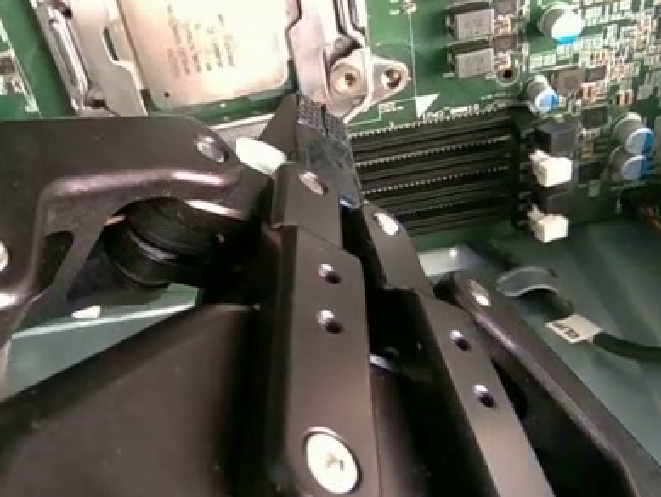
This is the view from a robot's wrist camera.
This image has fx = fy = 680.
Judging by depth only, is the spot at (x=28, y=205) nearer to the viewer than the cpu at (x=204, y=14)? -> Yes.
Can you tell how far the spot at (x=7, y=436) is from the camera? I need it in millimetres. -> Roughly 58mm.
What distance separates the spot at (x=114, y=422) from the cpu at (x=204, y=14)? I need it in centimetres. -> Roughly 13.3cm.
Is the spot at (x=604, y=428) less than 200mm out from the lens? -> Yes.
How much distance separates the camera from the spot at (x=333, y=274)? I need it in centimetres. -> Roughly 10.0cm.
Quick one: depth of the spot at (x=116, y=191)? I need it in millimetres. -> Roughly 96mm.
